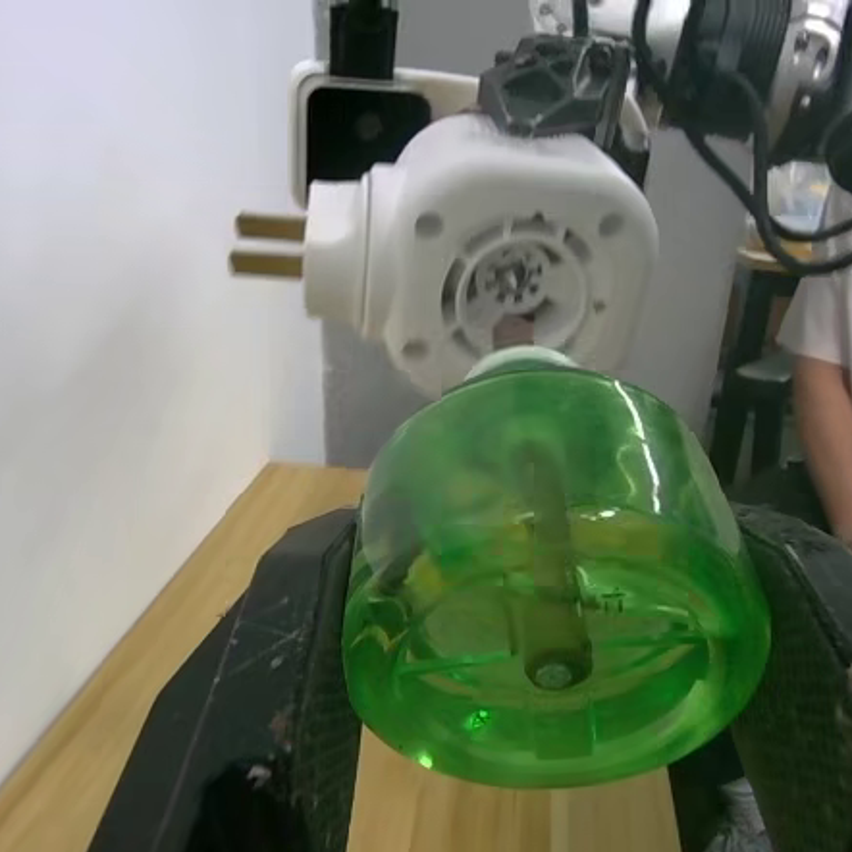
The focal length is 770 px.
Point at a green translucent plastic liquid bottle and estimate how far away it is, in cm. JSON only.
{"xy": [556, 625], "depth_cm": 7.3}
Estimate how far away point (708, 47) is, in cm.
27.1
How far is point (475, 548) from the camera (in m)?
0.070
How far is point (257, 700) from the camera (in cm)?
6.2
